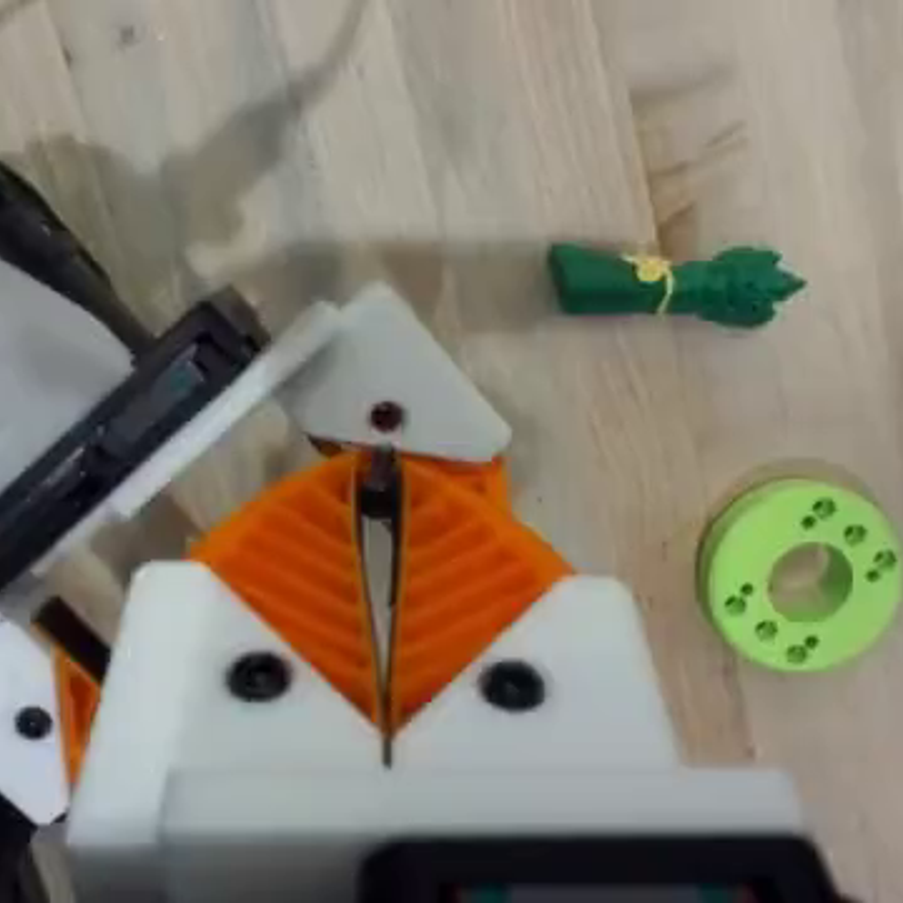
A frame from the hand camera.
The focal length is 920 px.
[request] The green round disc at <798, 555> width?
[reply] 3.4 inches.
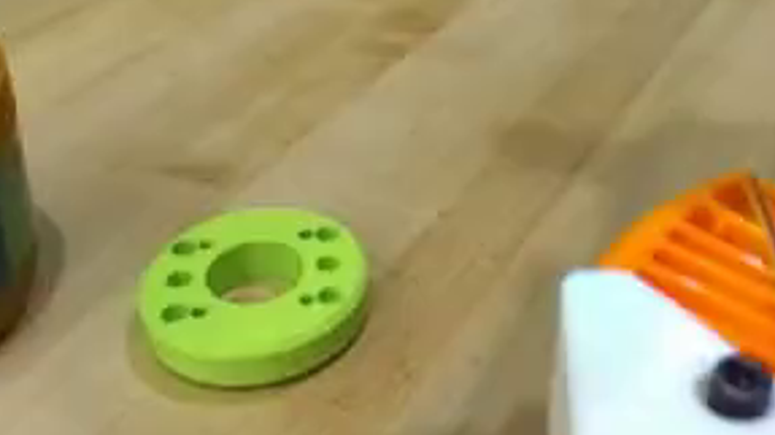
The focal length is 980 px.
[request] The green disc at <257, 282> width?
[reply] 3.4 inches.
